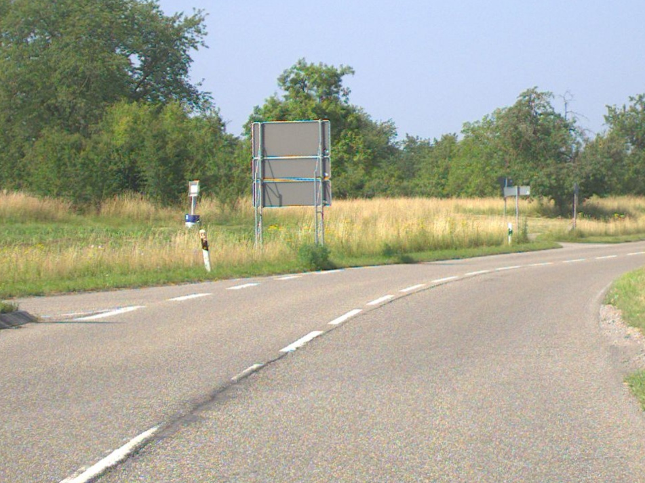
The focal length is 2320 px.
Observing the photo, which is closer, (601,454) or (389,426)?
(601,454)

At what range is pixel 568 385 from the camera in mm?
21152

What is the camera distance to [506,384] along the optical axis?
21.0 metres

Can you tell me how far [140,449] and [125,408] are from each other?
307cm

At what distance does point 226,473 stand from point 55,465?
1126 mm

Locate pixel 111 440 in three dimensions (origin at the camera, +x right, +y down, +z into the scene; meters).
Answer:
(-1.40, 1.32, 15.53)

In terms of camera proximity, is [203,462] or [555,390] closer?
[203,462]

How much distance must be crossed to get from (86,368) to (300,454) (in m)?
7.47

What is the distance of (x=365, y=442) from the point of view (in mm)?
15508

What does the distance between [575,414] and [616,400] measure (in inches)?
64.9

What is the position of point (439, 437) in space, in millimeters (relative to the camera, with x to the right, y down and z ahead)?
(794, 1329, 15796)

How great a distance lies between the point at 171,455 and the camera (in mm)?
14665

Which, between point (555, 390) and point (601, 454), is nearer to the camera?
point (601, 454)

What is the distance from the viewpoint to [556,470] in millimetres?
13935

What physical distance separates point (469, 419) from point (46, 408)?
3.25m

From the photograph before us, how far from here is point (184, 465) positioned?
14003 mm

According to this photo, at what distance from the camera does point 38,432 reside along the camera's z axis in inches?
625

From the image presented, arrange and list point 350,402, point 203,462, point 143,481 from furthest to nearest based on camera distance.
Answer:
point 350,402
point 203,462
point 143,481

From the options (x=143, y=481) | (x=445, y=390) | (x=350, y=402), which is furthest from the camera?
(x=445, y=390)

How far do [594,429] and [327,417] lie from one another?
2060 millimetres

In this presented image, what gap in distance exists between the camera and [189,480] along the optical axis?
1317 cm

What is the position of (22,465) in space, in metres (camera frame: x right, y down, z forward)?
(-1.78, 1.32, 13.87)

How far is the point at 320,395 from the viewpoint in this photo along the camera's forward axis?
19588 mm
